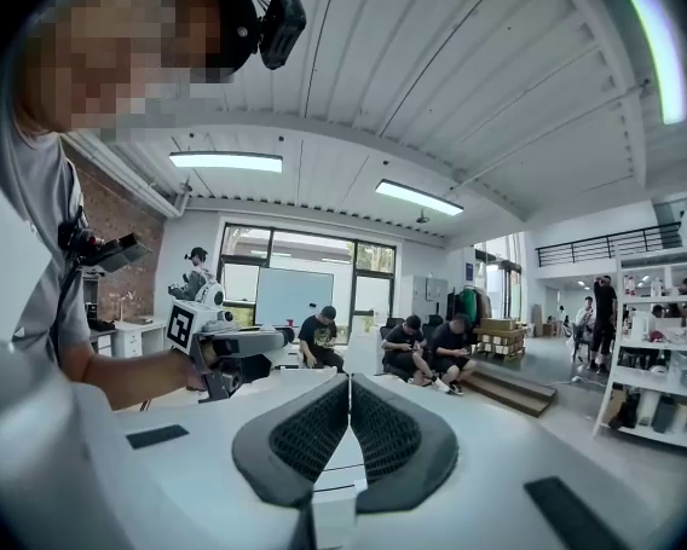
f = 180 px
the point at (498, 168) distance from lens: 1.6 metres.
the point at (294, 149)–the point at (348, 287) distance: 2.6 metres.
Distance (the point at (242, 207), the point at (492, 208)): 4.2 metres.
the point at (242, 207) z-depth: 2.9 metres.
camera depth of the point at (294, 149): 1.8 metres.
